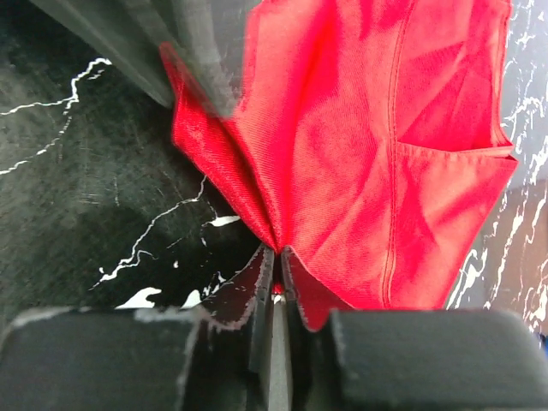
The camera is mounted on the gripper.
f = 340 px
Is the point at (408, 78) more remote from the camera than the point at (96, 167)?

Yes.

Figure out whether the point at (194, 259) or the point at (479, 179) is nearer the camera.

The point at (194, 259).

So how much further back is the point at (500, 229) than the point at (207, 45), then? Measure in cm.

About 24.2 centimetres.

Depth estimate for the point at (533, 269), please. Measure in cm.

About 36.5 centimetres.

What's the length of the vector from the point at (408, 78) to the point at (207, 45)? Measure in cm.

About 18.7 centimetres.

